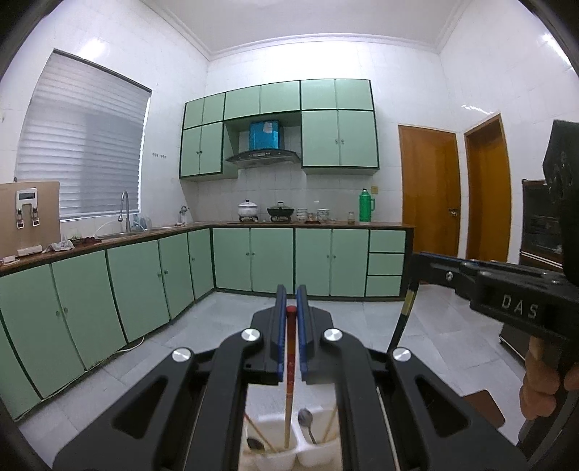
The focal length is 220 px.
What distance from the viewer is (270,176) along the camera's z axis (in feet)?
8.761

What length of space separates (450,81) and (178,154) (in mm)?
3909

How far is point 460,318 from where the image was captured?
149.4 centimetres

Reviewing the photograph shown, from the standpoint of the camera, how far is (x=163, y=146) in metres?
2.087

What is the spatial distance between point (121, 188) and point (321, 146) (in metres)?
1.989

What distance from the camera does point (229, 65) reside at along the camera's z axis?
254.9 cm

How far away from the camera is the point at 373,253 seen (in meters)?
2.019

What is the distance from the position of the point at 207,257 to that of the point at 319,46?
10.490 feet

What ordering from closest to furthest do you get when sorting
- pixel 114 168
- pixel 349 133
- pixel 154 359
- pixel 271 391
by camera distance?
pixel 271 391 → pixel 154 359 → pixel 114 168 → pixel 349 133

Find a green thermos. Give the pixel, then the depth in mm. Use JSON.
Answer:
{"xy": [366, 205], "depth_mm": 2027}

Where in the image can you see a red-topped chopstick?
(288,398)

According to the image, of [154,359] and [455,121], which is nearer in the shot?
[154,359]

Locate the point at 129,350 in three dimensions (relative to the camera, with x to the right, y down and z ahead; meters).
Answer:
(-1.128, 0.788, 1.092)

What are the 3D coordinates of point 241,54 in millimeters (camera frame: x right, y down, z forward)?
(-762, -2791, 2488)

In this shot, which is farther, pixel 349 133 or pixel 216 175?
pixel 216 175

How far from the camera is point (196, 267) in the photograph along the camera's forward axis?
2043 mm

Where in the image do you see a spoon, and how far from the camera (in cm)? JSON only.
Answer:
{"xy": [308, 424], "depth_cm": 25.4}

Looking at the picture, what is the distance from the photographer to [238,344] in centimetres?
7.0

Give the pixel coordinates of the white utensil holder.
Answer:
(274, 458)

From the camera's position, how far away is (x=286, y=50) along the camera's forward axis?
93.25 inches

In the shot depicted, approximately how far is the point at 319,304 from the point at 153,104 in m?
2.792
